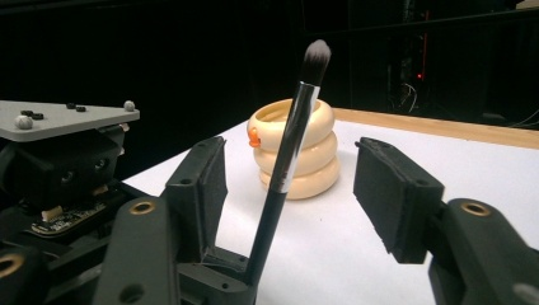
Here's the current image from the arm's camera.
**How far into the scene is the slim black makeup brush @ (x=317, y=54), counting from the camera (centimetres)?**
8.8 centimetres

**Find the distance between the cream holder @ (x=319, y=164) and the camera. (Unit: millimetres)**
306 millimetres

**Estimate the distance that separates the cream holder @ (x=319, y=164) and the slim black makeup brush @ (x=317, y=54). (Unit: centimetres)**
22.6 centimetres

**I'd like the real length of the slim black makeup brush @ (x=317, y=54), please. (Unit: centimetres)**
10.1 centimetres

